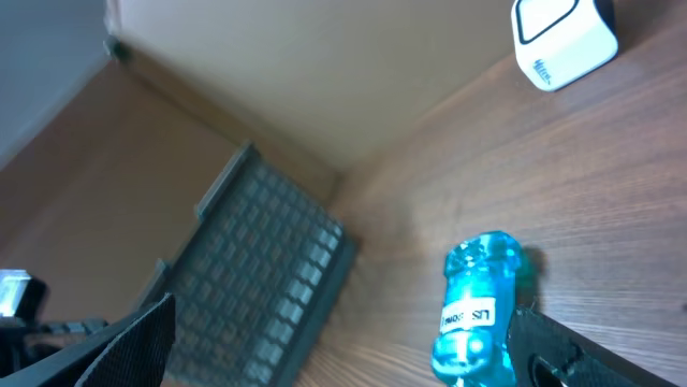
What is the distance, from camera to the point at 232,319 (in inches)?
21.31

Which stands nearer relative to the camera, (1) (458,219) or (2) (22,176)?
(1) (458,219)

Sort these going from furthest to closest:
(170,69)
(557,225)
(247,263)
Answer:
(170,69), (247,263), (557,225)

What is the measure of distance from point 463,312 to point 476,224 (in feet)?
0.466

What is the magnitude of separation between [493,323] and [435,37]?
0.521 meters

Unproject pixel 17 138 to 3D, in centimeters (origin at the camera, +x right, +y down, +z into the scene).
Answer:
(-82.0, -13.8, 87.7)

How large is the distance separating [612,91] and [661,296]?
222mm

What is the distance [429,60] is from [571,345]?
674 mm

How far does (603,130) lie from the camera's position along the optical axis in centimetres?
32.6

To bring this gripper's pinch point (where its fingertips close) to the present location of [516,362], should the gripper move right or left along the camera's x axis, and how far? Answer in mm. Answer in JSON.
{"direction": "right", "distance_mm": 46}

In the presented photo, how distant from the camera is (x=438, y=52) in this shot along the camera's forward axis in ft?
2.117

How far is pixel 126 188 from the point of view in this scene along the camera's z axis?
0.925m

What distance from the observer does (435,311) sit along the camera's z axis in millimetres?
382

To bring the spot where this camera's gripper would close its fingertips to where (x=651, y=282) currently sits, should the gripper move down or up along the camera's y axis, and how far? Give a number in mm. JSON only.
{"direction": "down", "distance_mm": 23}

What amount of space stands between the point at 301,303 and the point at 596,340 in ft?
1.464

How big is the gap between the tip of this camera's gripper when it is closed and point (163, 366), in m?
0.048

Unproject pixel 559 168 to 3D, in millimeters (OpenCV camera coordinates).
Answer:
(219, -24, 345)

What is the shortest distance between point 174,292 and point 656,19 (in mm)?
665

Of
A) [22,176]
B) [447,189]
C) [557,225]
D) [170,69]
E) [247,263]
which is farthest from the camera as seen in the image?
[170,69]

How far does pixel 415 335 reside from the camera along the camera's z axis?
386 millimetres

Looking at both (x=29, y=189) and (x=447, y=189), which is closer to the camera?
(x=447, y=189)

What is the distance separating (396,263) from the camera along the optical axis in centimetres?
51.1

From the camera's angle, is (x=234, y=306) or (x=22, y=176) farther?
(x=22, y=176)

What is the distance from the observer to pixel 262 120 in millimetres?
1084

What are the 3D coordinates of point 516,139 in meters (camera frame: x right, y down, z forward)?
(0.221, -0.066, 0.434)

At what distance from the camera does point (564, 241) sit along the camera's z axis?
293mm

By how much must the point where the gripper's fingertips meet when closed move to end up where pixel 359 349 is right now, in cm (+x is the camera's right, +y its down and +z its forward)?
(2.5, 17.5, 36.9)
